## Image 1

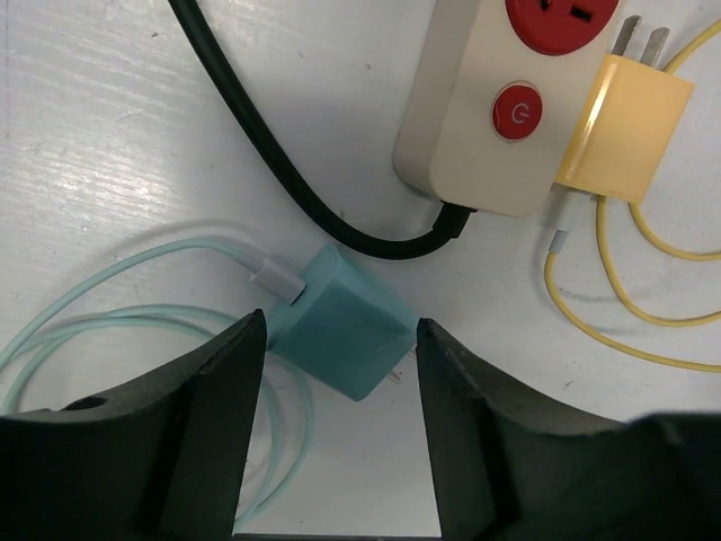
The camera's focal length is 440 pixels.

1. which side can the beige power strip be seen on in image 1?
right
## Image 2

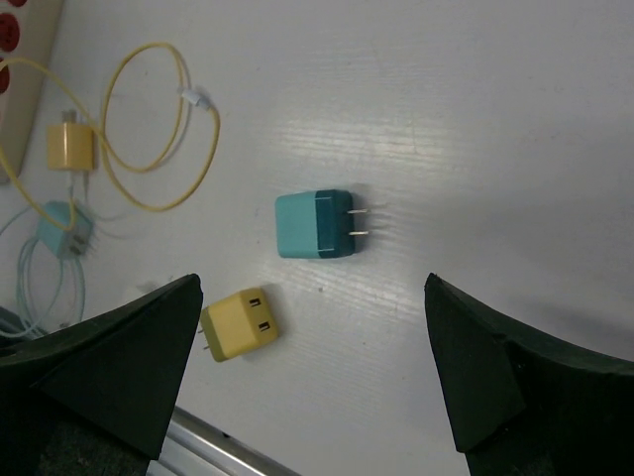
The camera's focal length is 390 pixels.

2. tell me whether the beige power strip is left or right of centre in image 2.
left
